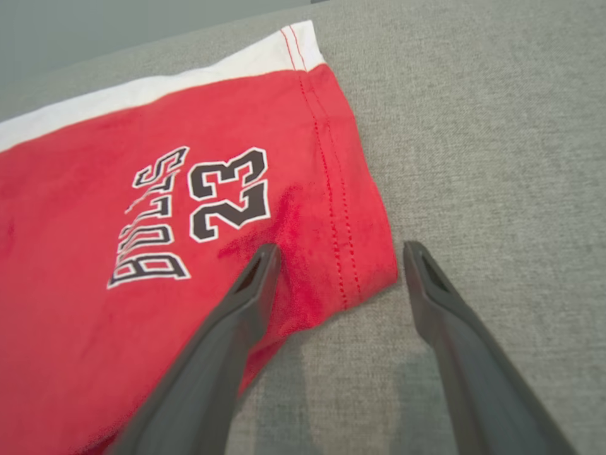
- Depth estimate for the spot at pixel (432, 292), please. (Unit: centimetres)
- 8.1 centimetres
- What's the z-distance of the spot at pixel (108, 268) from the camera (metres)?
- 0.121 metres
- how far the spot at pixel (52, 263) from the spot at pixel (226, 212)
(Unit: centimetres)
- 7.8 centimetres
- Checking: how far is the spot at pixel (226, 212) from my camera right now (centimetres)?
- 11.2 centimetres
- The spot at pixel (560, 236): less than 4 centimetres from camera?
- no
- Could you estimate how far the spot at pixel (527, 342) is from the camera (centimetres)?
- 9.0 centimetres
